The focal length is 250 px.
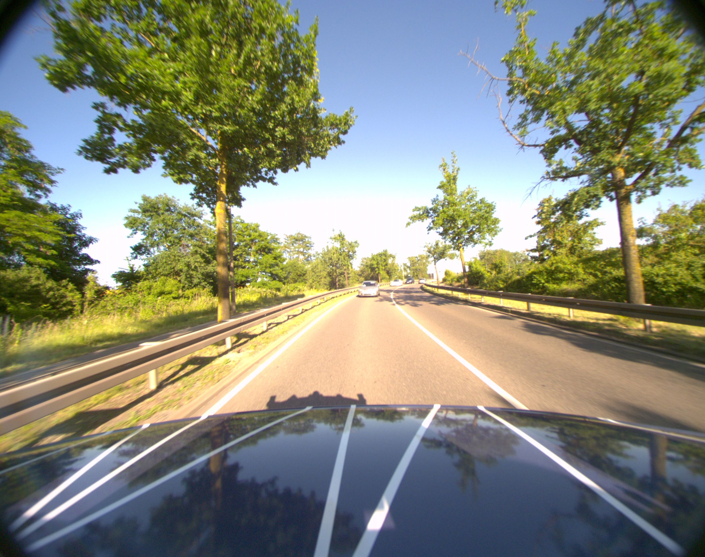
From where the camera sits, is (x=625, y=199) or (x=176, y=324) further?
(x=176, y=324)

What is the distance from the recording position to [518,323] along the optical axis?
8.41 meters

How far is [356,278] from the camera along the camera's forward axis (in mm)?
62000

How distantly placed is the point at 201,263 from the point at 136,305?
9.90m

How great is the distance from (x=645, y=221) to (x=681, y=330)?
32.1 feet

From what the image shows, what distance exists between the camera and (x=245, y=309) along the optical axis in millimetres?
15589

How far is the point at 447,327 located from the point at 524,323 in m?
2.63

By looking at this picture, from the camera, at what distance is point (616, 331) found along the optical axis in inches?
242

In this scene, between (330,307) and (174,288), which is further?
(174,288)

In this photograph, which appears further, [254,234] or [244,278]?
[254,234]

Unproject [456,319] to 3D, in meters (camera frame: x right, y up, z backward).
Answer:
(4.05, -1.48, -9.74)

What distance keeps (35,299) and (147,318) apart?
4822 mm

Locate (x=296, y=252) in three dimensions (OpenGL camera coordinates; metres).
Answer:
(-12.65, 6.25, -54.32)

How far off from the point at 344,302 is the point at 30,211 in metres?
18.9

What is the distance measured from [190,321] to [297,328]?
7400mm

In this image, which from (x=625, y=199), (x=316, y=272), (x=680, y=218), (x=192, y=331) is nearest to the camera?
(x=625, y=199)

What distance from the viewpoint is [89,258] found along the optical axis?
698 inches

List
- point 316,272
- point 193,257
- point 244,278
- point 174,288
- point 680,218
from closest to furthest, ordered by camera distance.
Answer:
point 680,218
point 174,288
point 193,257
point 244,278
point 316,272

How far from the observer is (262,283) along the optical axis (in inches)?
1232

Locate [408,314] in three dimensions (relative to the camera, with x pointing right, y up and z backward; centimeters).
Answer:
(243, -150, -1107)

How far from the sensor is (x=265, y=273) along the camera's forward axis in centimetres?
3974

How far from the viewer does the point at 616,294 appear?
9851 mm

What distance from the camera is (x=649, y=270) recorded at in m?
9.26
